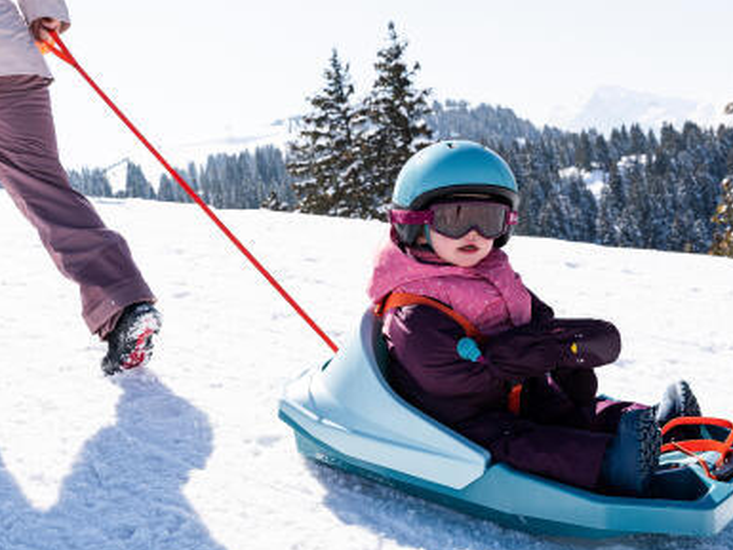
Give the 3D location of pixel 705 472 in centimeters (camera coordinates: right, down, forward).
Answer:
(92, 54, 226)

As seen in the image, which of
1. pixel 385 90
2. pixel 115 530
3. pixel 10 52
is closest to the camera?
pixel 115 530

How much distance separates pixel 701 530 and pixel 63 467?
185 cm

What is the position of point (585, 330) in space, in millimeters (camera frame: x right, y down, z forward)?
(609, 153, 2254)

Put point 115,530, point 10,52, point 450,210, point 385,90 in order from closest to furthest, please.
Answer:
point 115,530, point 450,210, point 10,52, point 385,90

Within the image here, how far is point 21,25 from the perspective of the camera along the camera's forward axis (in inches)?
120

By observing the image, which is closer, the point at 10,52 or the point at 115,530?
the point at 115,530

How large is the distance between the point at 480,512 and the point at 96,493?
1.15 m

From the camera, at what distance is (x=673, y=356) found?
13.0 feet

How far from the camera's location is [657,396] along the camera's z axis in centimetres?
345

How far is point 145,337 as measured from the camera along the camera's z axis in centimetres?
306

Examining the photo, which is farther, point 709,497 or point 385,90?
point 385,90

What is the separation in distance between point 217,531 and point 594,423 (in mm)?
1218

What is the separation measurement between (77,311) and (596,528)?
2844 mm

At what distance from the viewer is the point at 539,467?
83.7 inches

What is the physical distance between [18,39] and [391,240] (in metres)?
1.88

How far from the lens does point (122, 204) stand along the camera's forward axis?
7.45m

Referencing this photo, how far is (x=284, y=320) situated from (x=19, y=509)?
2.09 m

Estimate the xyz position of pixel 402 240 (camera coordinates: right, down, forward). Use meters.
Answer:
(0.11, -0.12, 2.51)

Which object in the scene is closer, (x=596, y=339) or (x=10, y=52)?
(x=596, y=339)

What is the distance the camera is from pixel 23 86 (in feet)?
10.0

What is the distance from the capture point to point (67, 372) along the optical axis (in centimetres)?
310

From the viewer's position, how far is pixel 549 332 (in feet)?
7.32
